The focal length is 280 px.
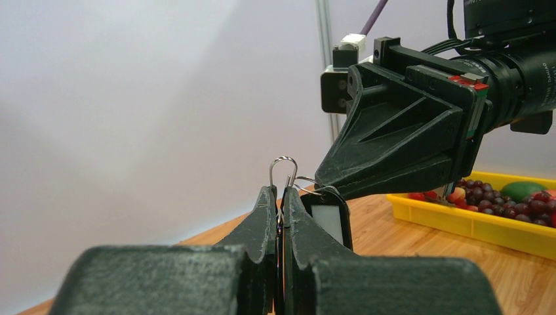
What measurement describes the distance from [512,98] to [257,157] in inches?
28.95

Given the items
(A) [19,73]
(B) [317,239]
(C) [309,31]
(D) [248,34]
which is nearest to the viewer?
(B) [317,239]

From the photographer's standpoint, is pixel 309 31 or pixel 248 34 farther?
pixel 309 31

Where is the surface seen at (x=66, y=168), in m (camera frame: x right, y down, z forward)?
(-0.460, 0.018, 0.595)

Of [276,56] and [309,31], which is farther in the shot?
[309,31]

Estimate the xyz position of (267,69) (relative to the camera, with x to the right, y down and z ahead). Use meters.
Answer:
(-0.047, -0.278, 0.872)

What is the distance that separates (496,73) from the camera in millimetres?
179

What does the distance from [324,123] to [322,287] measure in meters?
1.032

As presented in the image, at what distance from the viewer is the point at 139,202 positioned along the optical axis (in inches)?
27.18

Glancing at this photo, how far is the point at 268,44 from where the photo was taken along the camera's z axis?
86.2cm

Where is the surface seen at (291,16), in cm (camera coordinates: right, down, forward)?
(2.7, -46.2, 90.4)

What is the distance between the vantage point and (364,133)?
0.165m

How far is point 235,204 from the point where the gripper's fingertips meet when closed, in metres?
0.725

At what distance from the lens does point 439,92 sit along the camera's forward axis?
6.14 inches

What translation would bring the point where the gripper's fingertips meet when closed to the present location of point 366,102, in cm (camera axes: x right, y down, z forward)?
(5.7, -5.6, 3.7)

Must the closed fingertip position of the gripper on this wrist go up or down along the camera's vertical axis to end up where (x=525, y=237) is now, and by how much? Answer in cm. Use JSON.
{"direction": "down", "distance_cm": 11.7}

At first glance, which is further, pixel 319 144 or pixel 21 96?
pixel 319 144

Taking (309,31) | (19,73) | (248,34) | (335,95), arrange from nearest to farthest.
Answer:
(335,95), (19,73), (248,34), (309,31)

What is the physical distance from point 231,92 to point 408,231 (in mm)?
578

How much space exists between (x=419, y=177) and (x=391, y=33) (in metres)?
0.806

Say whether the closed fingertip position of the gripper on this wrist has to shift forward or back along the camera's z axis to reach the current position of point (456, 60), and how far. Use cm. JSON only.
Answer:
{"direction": "forward", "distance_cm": 5.2}

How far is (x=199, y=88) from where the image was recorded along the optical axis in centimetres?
75.0

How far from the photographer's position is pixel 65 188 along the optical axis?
1.960 ft

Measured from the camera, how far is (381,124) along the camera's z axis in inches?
6.29

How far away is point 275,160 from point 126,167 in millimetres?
419

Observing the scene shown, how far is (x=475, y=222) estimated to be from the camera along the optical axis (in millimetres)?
537

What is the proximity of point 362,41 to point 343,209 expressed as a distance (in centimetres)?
19.5
